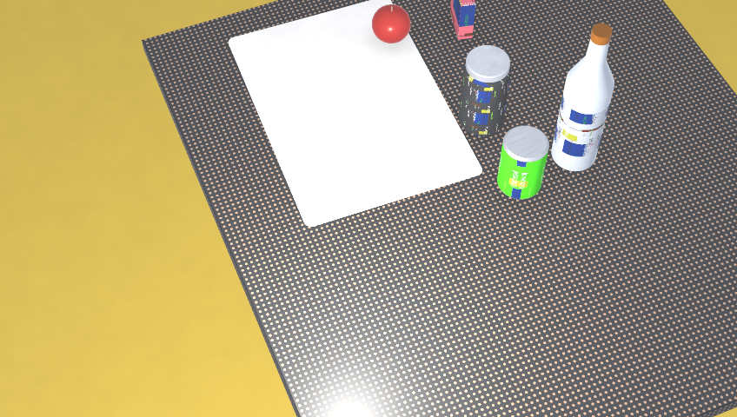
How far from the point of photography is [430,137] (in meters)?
2.060

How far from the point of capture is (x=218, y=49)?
217.6cm

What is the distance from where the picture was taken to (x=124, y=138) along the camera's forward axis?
9.404 ft

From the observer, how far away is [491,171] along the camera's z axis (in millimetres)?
2019

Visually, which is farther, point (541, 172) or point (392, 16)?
point (392, 16)

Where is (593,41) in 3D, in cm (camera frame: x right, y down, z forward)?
(33.7, -25.1, 180.2)

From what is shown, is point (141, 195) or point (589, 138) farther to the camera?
point (141, 195)

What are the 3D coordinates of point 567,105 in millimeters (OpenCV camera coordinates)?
(317, -164, 1907)

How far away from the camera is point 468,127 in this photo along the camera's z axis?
2049mm

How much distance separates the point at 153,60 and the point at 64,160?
760 millimetres

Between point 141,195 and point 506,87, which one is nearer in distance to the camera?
point 506,87

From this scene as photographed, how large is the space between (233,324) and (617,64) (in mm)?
988

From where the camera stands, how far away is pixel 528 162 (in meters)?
1.898

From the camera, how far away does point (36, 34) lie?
306.1 centimetres

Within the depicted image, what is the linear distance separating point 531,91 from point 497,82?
7.29 inches

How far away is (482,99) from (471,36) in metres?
0.250

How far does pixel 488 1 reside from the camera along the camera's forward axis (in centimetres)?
224.8
